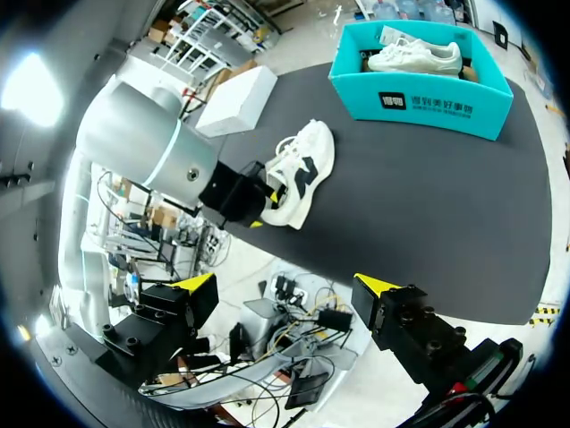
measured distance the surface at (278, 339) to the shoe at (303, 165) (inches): 44
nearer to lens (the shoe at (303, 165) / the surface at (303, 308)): shoe at (303, 165)
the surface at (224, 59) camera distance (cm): 260
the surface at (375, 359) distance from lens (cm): 79
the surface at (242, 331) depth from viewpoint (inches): 41
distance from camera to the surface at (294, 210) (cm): 44
